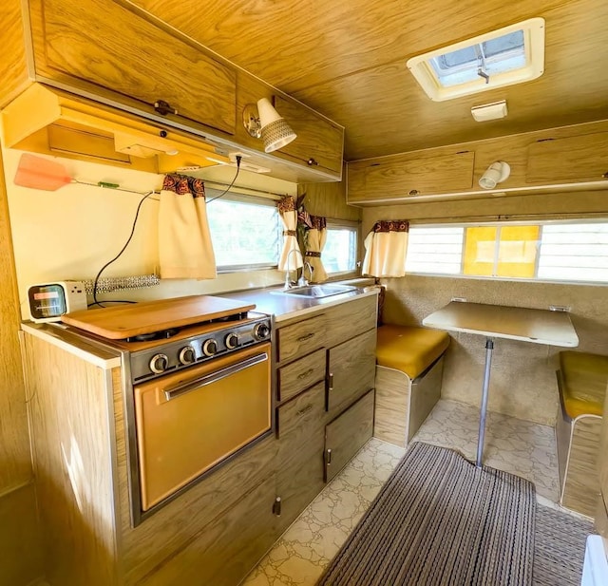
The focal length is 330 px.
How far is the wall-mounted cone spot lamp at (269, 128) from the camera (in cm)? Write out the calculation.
Edge pixels: (248, 105), (282, 148)
Actual size ≈ 23.4 cm
Size in the image = √((282 - 248)² + (148 - 105)²) = 55 px
Depth = focal length × actual size / size in the image = 330 × 23.4 / 55 = 140.4 cm
